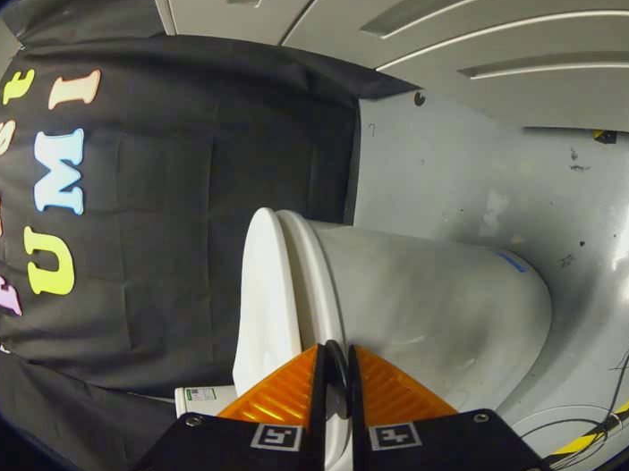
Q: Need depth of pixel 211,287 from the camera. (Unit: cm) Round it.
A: About 106 cm from the camera.
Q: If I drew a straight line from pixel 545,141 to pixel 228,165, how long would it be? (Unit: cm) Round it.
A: Approximately 95 cm.
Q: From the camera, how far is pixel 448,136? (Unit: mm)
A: Estimated at 598 mm.
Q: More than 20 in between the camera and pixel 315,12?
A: No
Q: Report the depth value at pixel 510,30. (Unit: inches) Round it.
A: Its depth is about 5 in.
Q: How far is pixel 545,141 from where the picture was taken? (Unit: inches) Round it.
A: I'd estimate 15 in.
